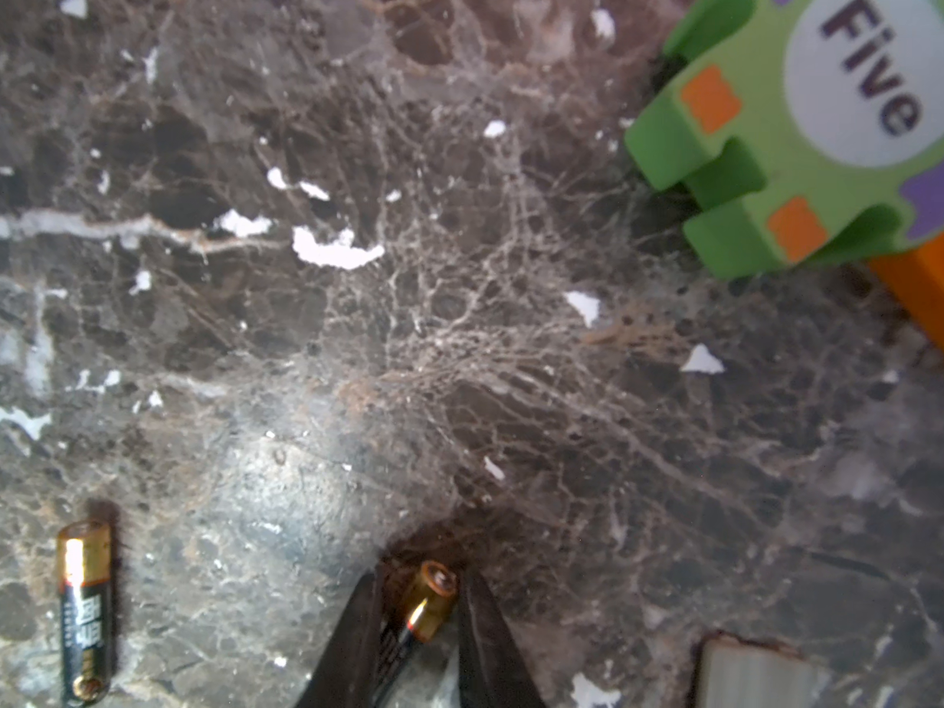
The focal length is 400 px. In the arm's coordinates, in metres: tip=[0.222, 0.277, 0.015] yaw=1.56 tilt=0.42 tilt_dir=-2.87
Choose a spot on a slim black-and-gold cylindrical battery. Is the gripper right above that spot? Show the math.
Slim black-and-gold cylindrical battery: at (429, 606)
Where the gripper would land: (412, 594)
Error right in the picture: about 0.005 m
Error up in the picture: about 0.000 m
Picture right, in the arm's axes = (cos(yaw), sin(yaw)) = (cos(1.56), sin(1.56)) = (0.011, 1.000)
Picture up, in the arm's axes = (-sin(yaw), cos(yaw)) = (-1.000, 0.011)
Move = error right * picture right + error up * picture up = 0.005 * (0.011, 1.000) + 0.000 * (-1.000, 0.011) = (0.000, 0.005) m
New position = tip + move = (0.222, 0.277) + (0.000, 0.005) = (0.222, 0.282) m
Length of the move = sqrt(0.000^2 + 0.005^2) = 0.005 m
Lined up (within 0.02 m)? 0.005 < 0.02, so yes
